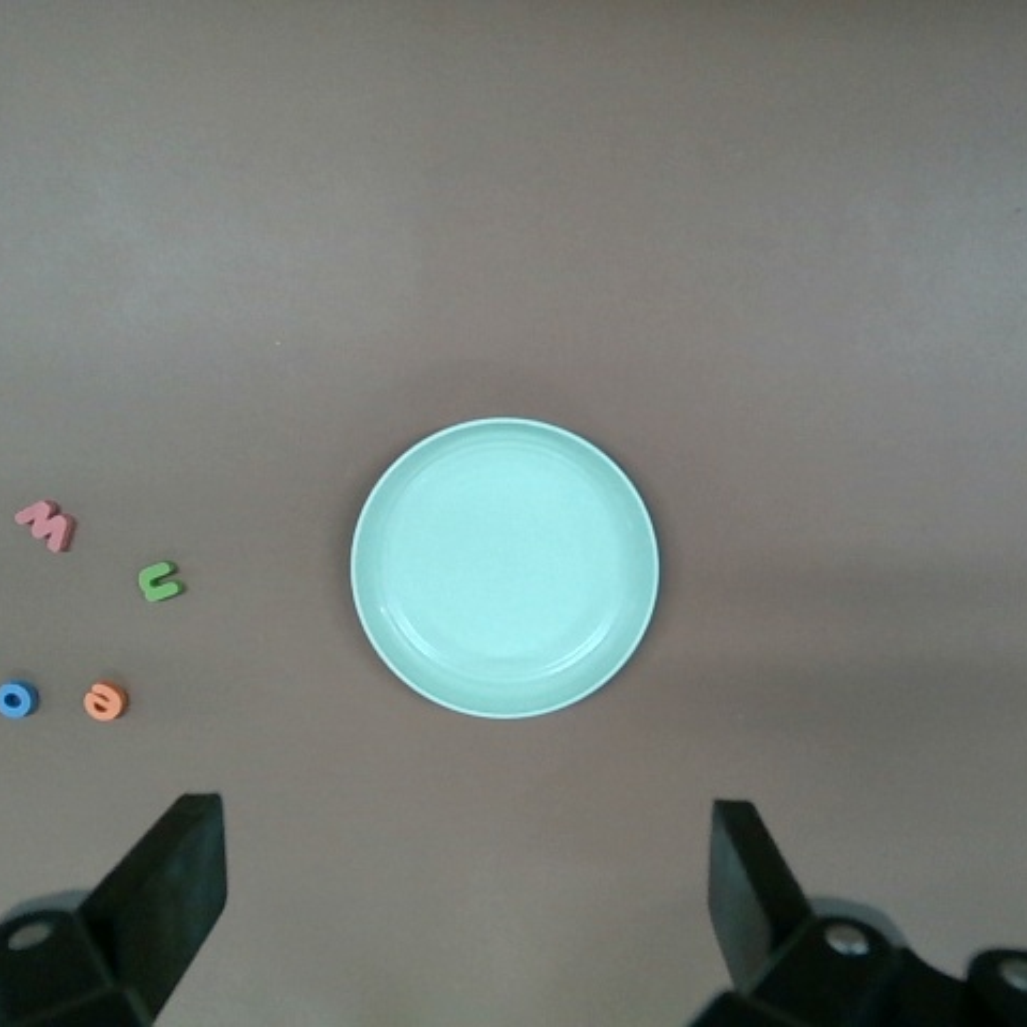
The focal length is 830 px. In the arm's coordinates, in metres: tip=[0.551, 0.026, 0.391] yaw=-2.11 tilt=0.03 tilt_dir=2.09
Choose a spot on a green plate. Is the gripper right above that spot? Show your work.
Green plate: pixel (506, 565)
Where the gripper would land: (514, 525)
Error right in the picture ≈ -0.006 m
Error up in the picture ≈ -0.028 m
Picture right, in the arm's axes = (cos(yaw), sin(yaw)) = (cos(-2.11), sin(-2.11)) = (-0.513, -0.858)
Picture up, in the arm's axes = (-sin(yaw), cos(yaw)) = (0.858, -0.513)
Move = error right × picture right + error up × picture up = -0.006 × (-0.513, -0.858) + (-0.028) × (0.858, -0.513) = (-0.021, 0.020) m
Target = tip + move = (0.551, 0.026) + (-0.021, 0.020) = (0.530, 0.046) m
Distance to move = √((-0.021)² + 0.020²) = 0.029 m
Lined up (within 0.02 m)? 0.029 ≥ 0.02, so no
